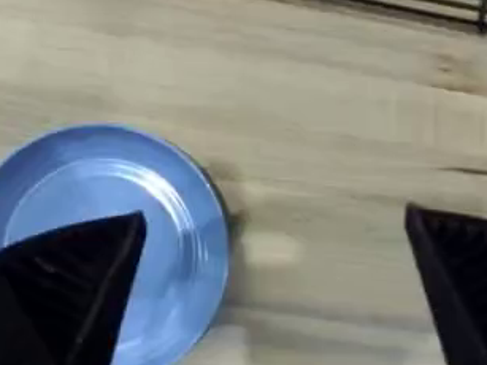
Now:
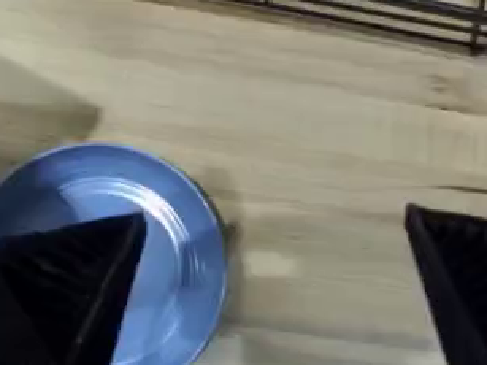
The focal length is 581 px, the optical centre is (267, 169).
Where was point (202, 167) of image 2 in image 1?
[205, 148]
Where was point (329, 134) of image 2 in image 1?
[333, 115]
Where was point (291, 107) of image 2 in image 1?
[295, 87]
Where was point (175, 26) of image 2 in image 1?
[176, 4]
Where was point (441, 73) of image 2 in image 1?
[448, 53]
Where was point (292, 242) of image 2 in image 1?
[296, 224]
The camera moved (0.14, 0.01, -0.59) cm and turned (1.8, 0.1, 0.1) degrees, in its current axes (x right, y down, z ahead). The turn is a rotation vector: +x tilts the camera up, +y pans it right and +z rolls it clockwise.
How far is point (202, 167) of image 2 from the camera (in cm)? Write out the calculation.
In image 1: (205, 148)
Lens distortion: small
With the camera's turn undone = (205, 148) rotated by (-1.8, -0.1, -0.1) degrees = (204, 166)
Parallax in x = 204 - 202 = 2 px, too small to triangulate
Depth by eye ~ 42.4 cm
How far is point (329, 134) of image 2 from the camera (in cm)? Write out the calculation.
In image 1: (333, 115)
Lens distortion: small
With the camera's turn undone = (333, 115) rotated by (-1.8, -0.1, -0.1) degrees = (332, 133)
Parallax in x = 332 - 329 = 3 px, too small to triangulate
Depth by eye ~ 43.4 cm
